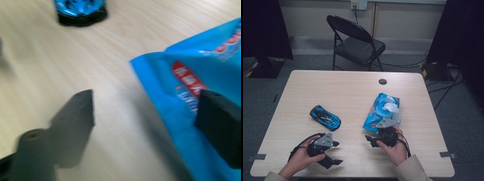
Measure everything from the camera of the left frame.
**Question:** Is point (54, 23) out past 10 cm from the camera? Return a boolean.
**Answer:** true

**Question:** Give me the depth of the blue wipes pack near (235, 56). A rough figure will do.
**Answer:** 8 cm

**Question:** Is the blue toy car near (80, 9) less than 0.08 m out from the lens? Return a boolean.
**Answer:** false

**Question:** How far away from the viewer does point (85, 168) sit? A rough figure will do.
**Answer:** 12 cm

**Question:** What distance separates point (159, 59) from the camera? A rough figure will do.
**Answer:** 10 cm

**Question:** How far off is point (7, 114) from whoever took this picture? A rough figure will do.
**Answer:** 15 cm

